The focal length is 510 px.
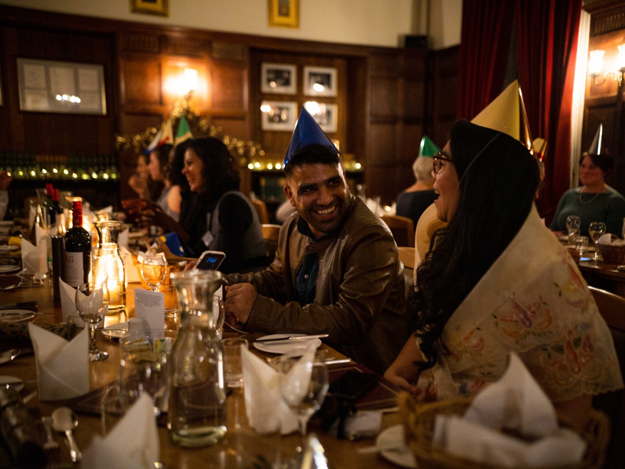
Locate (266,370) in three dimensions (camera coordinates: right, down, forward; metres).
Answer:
(-0.08, 0.24, 0.91)

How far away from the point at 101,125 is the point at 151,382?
6.58 meters

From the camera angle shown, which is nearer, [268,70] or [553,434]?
[553,434]

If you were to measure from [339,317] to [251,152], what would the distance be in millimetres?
5867

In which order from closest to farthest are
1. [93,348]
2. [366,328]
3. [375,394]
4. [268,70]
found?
[375,394]
[93,348]
[366,328]
[268,70]

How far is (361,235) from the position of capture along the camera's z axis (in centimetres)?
169

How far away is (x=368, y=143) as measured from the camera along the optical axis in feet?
25.7

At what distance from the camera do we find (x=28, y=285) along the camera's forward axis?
2131 millimetres

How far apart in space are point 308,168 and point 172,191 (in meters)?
2.79

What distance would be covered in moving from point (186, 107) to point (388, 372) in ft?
19.6

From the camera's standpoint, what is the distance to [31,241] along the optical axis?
311 centimetres

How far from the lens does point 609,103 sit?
5385mm

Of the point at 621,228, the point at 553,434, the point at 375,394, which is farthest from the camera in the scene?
the point at 621,228

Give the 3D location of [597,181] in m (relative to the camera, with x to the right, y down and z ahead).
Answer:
(2.47, -0.46, 4.44)

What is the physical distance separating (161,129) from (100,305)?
520cm

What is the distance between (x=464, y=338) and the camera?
3.91 ft

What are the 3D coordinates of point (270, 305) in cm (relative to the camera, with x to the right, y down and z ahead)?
(-13, 21, 152)

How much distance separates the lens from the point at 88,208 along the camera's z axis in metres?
4.02

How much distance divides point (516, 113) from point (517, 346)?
5.02ft

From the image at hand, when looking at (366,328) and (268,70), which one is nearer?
(366,328)

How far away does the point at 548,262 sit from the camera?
1.09 meters

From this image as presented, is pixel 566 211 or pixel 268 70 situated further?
pixel 268 70

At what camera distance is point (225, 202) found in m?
2.95
